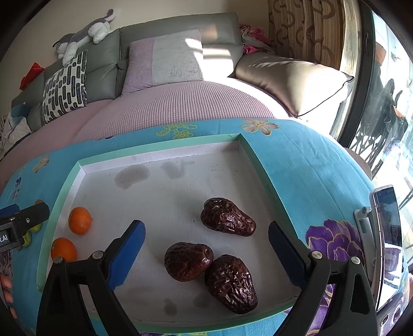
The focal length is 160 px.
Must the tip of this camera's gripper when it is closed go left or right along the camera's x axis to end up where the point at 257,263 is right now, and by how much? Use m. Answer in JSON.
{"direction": "right", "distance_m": 0.048}

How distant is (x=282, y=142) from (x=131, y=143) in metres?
0.292

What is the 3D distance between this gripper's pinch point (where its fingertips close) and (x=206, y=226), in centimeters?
3.7

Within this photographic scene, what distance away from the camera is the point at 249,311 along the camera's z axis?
0.090 meters

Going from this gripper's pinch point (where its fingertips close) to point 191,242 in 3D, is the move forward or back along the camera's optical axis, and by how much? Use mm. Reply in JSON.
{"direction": "forward", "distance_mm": 22}

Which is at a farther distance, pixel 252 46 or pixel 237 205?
pixel 252 46

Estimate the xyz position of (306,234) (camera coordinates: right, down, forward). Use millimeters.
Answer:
(111, 63, 142)

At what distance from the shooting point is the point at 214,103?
1.310 ft

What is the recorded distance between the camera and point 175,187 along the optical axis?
204mm

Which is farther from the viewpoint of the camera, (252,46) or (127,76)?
(252,46)

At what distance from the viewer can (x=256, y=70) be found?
1.829 ft

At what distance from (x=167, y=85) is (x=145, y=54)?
236 millimetres

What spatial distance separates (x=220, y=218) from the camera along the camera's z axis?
141 millimetres

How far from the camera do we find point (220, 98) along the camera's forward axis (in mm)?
417

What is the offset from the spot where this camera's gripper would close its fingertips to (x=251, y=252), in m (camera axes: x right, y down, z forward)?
(0.044, 0.037, 0.009)

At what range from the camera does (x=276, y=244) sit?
9.2 cm

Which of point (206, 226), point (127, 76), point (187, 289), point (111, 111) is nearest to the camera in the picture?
point (187, 289)

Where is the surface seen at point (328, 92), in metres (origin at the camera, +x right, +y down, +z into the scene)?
(0.375, -0.261, 0.320)

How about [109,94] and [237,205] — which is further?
[109,94]

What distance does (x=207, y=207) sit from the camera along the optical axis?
14.9cm

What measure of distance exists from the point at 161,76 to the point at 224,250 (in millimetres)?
691

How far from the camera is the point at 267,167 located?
0.723 ft

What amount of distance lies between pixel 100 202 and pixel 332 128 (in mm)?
706

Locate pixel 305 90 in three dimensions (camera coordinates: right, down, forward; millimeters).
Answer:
(299, -263, 351)

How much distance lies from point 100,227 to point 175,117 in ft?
0.995

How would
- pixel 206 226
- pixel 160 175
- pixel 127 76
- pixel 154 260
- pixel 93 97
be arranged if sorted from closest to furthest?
pixel 154 260
pixel 206 226
pixel 160 175
pixel 127 76
pixel 93 97

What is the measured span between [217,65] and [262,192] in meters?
0.782
